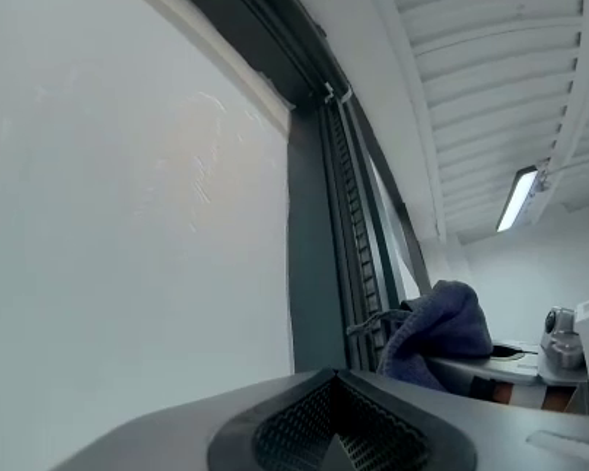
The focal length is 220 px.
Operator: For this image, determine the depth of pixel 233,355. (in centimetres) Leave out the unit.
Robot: 13.8
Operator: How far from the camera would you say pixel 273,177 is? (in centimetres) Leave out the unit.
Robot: 26.8
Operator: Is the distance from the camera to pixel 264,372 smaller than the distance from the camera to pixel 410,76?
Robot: yes
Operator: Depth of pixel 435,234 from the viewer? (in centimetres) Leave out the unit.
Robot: 247.5
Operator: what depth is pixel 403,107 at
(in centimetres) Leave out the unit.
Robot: 119.9
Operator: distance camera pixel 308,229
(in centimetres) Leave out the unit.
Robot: 23.6
